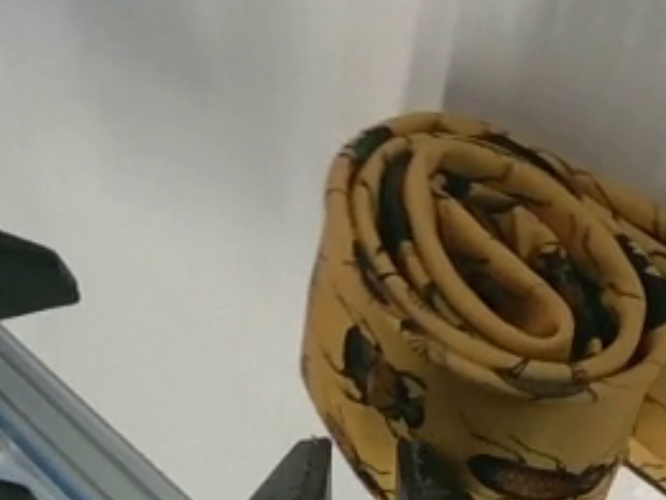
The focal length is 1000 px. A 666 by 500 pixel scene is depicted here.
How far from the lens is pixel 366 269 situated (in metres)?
0.144

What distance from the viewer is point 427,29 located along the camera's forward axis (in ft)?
0.599

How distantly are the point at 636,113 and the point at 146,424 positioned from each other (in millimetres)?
234

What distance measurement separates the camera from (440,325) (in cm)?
13.7

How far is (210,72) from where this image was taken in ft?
0.768

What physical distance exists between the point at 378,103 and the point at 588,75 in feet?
0.159

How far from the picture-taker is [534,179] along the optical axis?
0.158 meters

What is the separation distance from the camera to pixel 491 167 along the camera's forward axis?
0.160m

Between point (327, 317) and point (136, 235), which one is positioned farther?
point (136, 235)

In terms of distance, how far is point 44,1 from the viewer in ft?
0.897

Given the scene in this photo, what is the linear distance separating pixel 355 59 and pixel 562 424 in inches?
3.65

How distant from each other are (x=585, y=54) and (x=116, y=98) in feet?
0.481

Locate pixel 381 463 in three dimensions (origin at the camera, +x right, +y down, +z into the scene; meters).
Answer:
(0.007, 0.033, 0.146)

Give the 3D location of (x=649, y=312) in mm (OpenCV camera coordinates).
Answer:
(48, 10, 145)

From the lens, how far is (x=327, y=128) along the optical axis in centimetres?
21.3

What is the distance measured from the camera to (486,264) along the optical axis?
14.8 centimetres

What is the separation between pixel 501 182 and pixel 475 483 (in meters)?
0.049

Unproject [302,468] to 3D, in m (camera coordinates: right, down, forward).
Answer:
(-0.004, 0.027, 0.119)

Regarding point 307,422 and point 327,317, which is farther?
point 307,422

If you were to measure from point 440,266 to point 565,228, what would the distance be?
2.5cm
